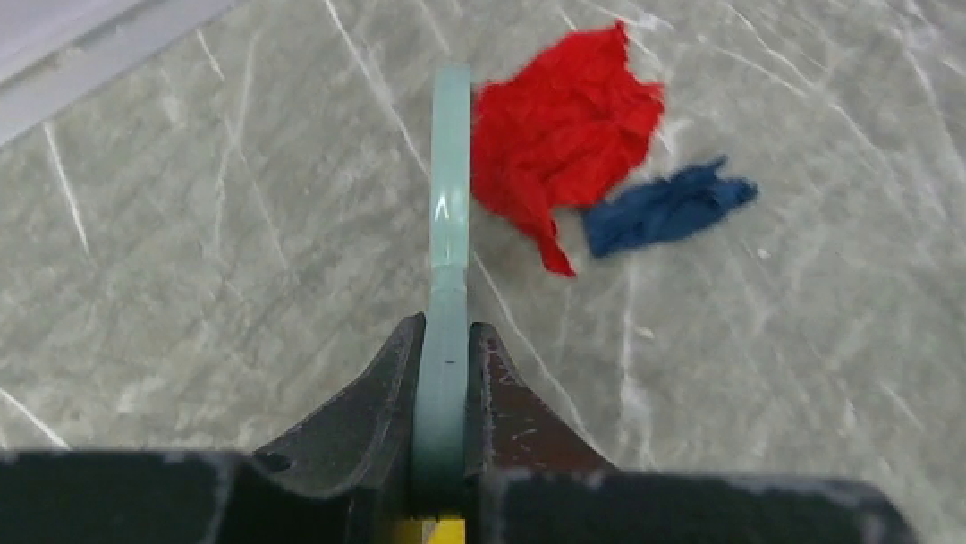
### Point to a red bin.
Not in frame

